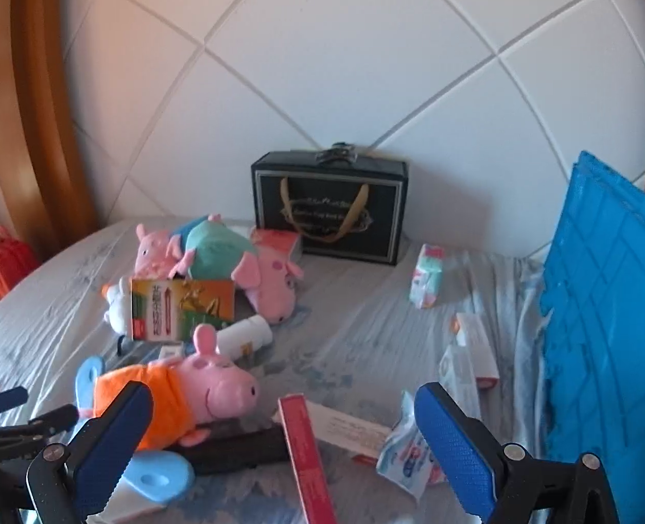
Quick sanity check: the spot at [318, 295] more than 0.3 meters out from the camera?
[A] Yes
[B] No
[A] Yes
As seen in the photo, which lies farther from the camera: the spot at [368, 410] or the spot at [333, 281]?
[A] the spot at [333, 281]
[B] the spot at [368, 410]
[A] the spot at [333, 281]
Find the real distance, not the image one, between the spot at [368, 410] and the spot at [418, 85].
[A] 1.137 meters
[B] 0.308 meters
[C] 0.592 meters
[C] 0.592 meters
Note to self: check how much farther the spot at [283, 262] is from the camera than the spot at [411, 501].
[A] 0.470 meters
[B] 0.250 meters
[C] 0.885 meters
[B] 0.250 meters
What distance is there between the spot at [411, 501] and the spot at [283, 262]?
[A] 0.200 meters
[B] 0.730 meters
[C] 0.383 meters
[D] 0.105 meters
[C] 0.383 meters
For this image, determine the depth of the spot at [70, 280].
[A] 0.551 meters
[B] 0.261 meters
[A] 0.551 meters
